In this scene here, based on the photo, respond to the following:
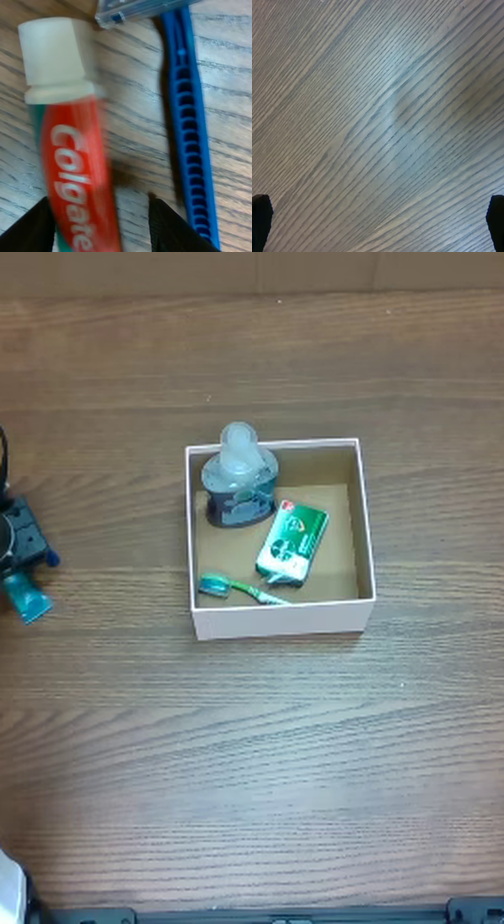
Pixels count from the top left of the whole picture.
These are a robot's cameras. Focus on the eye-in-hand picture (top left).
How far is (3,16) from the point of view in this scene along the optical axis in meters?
0.080

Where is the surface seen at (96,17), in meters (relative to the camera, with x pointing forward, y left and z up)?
(0.082, 0.011, 0.039)

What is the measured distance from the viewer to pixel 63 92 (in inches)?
2.73

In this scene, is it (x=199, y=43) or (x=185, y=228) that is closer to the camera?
(x=185, y=228)

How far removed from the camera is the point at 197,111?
8.9 centimetres

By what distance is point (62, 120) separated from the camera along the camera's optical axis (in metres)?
0.070

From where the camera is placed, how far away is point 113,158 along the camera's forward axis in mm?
97

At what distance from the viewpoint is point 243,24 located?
3.56 inches

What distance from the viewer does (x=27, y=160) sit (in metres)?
0.094

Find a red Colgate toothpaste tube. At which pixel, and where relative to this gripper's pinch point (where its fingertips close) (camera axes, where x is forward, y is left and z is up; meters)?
(71, 140), offset (-0.022, 0.007, 0.029)

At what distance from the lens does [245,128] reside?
0.330 feet

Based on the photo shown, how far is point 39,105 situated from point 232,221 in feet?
0.331

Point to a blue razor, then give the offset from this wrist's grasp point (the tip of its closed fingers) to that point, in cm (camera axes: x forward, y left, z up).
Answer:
(186, 120), offset (-0.4, -3.4, 3.6)

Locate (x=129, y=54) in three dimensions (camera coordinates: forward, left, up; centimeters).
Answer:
(8.9, -0.1, 2.8)

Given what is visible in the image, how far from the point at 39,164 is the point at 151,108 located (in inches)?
2.08

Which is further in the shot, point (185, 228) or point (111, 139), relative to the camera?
point (111, 139)

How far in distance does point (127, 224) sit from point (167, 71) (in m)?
0.070

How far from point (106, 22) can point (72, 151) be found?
1.86 inches
